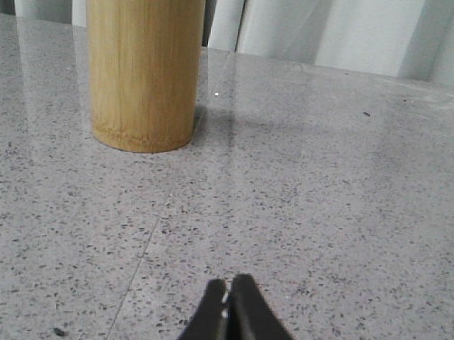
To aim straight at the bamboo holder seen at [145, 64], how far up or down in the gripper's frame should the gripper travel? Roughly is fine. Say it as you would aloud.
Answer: up by forty-five millimetres
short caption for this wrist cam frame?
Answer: Wooden cylinder on speckled countertop
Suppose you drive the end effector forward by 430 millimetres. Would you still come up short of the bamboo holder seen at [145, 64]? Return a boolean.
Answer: false
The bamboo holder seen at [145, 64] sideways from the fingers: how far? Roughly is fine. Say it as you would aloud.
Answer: left by fifty-nine millimetres
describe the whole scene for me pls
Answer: A light grey speckled countertop fills most of the frame, with a thin seam line running across it. A tan, wood-like cylinder stands at the upper left, its top cut off by the frame. Behind it is a pale backdrop, and the dark tip of the gripper pokes in at the bottom.
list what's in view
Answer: A tan wooden cylindrical object, a grey speckled countertop, a pale backdrop with vertical folds or panels, and a dark gripper tip at the bottom edge.
